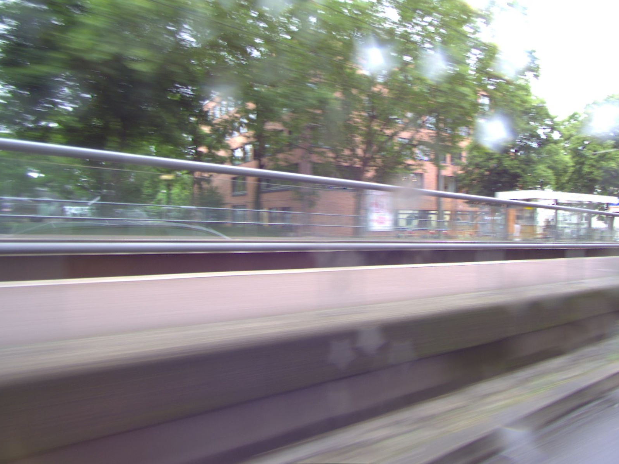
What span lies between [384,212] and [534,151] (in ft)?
66.6

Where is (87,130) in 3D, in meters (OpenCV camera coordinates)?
(-9.34, -4.14, 16.81)

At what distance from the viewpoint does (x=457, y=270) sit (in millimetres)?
5756

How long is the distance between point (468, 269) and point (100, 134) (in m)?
15.7

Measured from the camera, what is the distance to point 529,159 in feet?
96.2

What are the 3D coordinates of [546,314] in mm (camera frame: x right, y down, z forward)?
(2443, 814, 3765)

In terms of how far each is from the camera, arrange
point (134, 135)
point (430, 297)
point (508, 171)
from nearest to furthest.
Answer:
point (430, 297), point (134, 135), point (508, 171)

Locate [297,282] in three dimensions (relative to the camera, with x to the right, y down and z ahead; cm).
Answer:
(-13, 54, 420)

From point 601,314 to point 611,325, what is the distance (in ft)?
1.00

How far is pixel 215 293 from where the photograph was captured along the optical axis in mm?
3583

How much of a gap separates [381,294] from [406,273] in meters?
1.62

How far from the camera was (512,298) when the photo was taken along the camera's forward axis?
3.64m

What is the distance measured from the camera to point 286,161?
28.6 meters

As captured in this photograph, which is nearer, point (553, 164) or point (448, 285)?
point (448, 285)

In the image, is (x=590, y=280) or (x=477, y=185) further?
(x=477, y=185)

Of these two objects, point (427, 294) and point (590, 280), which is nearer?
point (427, 294)

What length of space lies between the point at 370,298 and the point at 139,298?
2.00 meters

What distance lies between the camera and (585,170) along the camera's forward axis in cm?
3678

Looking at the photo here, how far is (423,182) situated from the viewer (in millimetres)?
40086

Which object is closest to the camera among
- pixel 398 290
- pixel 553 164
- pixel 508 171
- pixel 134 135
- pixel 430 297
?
pixel 430 297

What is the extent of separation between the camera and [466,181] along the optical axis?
1373 inches

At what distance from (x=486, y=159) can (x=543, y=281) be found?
28.9 metres

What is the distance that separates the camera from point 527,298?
12.1 ft
